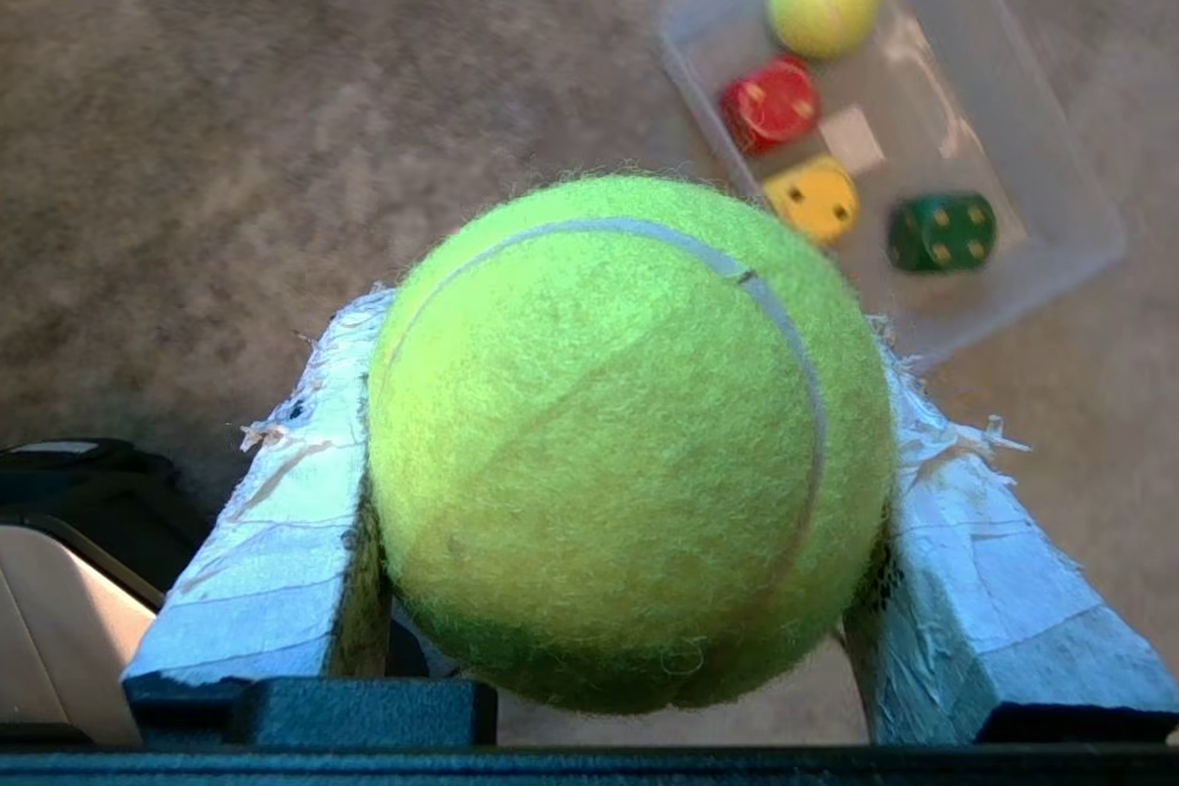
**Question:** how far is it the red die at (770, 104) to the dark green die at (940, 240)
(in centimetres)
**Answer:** My estimate is 13.9 cm.

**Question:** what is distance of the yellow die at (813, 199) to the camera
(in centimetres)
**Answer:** About 48.0 cm.

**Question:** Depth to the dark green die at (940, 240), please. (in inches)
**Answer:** 19.1 in or so.

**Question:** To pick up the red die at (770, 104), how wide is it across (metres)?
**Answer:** 0.055 m, roughly.

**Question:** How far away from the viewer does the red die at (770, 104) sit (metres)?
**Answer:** I'd say 0.470 m.

